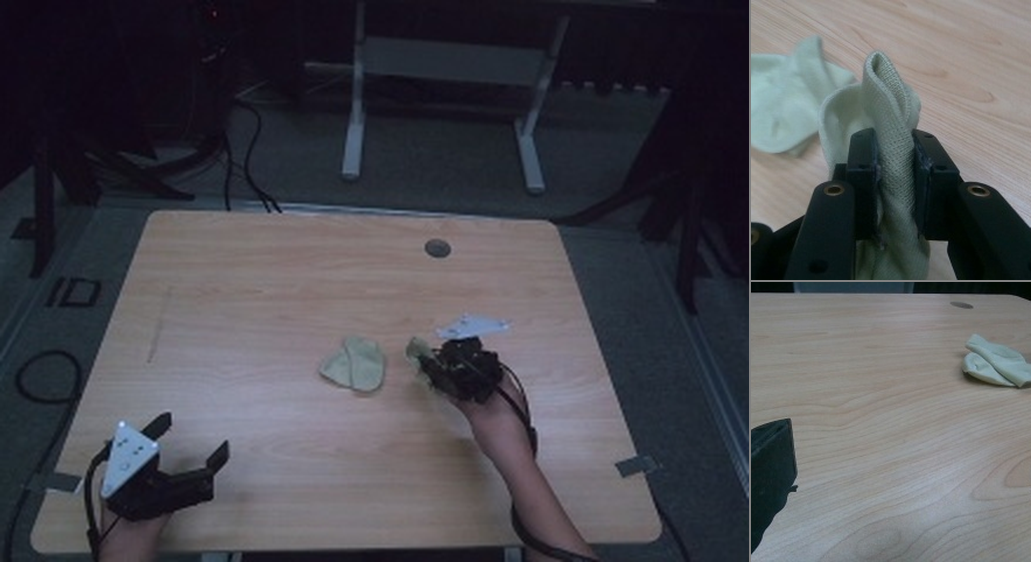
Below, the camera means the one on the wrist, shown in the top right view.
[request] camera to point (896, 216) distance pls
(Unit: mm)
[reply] 78
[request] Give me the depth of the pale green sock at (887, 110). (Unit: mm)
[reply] 79
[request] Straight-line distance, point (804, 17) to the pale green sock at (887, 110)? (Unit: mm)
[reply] 208
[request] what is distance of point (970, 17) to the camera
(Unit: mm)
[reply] 253
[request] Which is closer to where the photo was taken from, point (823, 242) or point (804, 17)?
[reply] point (823, 242)
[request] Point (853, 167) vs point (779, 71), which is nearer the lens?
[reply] point (853, 167)
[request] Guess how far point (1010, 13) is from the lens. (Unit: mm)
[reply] 261
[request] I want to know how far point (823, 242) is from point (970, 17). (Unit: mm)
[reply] 263
